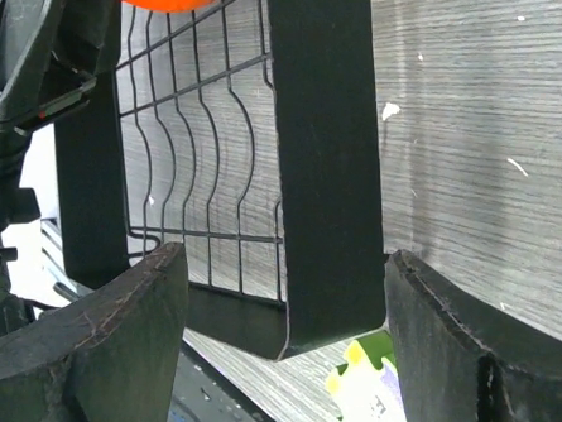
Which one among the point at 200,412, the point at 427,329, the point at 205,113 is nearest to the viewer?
the point at 427,329

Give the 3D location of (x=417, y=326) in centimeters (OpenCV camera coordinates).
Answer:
(2.8, 2.3, 11.0)

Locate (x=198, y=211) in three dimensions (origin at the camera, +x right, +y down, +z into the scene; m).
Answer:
(-0.058, 0.000, 0.392)

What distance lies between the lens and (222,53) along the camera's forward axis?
0.341 meters

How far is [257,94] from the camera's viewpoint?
0.316 meters

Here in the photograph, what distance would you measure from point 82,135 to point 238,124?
0.149 meters

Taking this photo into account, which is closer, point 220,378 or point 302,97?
point 302,97

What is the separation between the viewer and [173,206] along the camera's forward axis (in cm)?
42.6

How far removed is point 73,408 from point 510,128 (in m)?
0.167

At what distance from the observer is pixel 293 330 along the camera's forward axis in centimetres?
18.4

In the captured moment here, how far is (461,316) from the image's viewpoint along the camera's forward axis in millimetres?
92

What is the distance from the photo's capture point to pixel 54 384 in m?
0.068

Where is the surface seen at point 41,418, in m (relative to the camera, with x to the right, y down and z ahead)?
(-0.028, 0.024, 0.064)

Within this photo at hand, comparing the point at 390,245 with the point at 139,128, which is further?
the point at 139,128

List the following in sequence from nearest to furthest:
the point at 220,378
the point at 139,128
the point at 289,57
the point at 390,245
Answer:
the point at 289,57 → the point at 390,245 → the point at 220,378 → the point at 139,128

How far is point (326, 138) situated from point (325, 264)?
0.044 meters

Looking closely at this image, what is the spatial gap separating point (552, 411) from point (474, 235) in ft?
0.520

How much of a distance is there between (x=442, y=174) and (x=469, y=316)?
0.130 m

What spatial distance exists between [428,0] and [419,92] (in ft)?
0.118

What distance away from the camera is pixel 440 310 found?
9.6 cm

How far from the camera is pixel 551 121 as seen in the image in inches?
6.92

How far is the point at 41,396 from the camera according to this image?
0.064 metres

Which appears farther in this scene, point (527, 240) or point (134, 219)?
point (134, 219)
